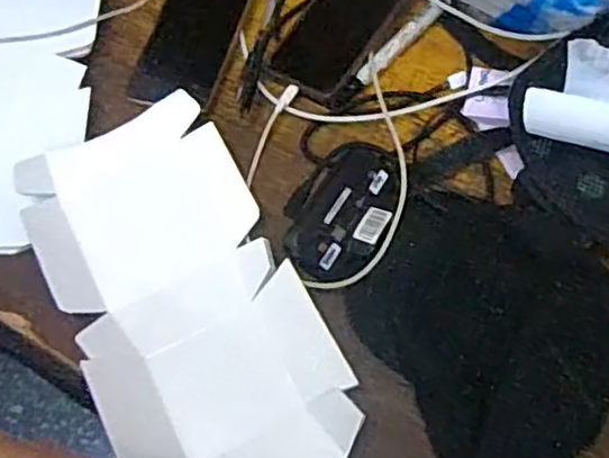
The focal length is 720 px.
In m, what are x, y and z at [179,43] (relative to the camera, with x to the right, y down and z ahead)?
(-0.117, -0.174, 0.669)

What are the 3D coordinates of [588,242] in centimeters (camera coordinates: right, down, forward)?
(20.8, 0.9, 53.0)

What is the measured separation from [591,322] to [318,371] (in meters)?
0.194

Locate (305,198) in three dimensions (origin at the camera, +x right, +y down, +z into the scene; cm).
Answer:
(0.1, -2.4, 56.2)

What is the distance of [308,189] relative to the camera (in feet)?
1.844

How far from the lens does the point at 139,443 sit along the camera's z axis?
0.520 meters

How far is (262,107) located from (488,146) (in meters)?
0.198

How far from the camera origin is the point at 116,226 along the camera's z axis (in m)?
0.591

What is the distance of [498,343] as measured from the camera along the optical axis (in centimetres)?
52.2

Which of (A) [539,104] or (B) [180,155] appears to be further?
(B) [180,155]

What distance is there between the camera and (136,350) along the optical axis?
558mm

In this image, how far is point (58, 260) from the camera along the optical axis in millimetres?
576

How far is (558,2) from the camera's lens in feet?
1.604

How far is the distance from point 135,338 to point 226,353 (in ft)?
0.236

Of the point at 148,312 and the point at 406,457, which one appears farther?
the point at 148,312

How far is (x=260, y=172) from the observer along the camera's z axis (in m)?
0.607

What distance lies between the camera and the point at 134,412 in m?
0.533

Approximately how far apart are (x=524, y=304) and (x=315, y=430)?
0.175 metres

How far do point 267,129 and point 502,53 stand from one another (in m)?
0.224

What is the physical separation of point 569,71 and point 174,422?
0.399 metres
